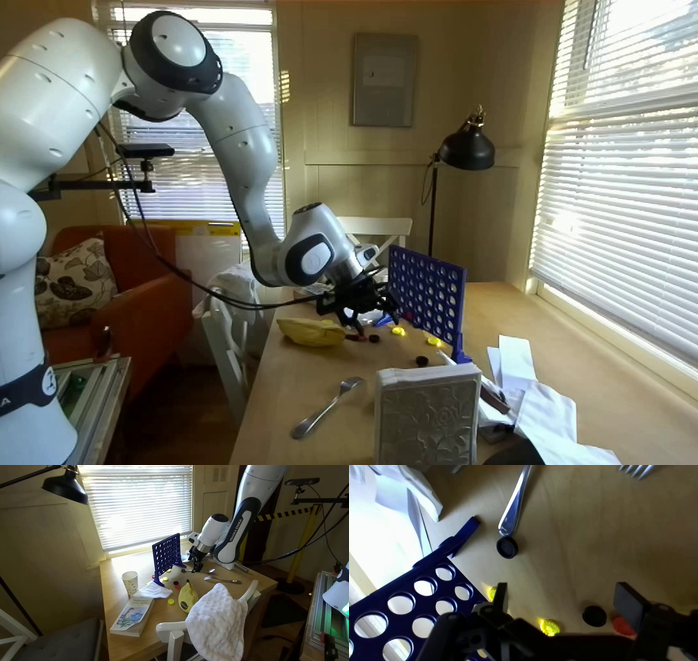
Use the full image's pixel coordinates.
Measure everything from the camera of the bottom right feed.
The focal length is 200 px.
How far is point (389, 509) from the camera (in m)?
0.344
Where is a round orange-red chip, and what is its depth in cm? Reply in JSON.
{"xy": [623, 626], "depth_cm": 25.5}
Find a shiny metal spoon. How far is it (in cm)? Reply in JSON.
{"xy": [515, 507], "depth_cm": 23.8}
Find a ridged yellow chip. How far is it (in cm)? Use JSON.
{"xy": [550, 627], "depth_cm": 32.1}
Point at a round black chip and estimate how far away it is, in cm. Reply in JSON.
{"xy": [507, 547], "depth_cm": 27.3}
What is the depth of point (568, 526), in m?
0.224
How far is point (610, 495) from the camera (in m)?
0.193
